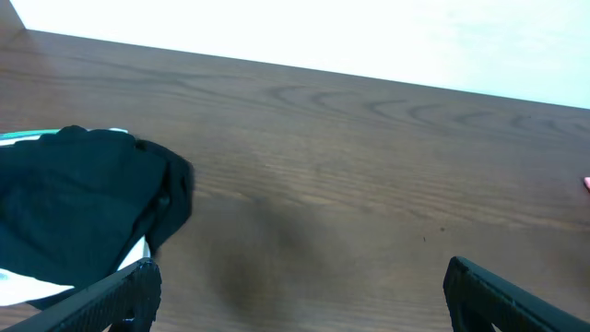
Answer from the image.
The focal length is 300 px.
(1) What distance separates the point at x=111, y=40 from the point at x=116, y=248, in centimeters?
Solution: 51.4
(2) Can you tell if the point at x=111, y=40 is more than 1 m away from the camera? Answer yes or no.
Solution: no
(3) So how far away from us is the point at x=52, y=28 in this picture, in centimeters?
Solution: 60.1
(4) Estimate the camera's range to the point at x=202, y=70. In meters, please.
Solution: 0.599
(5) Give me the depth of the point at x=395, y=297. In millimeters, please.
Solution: 380
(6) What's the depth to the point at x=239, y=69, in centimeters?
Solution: 61.8
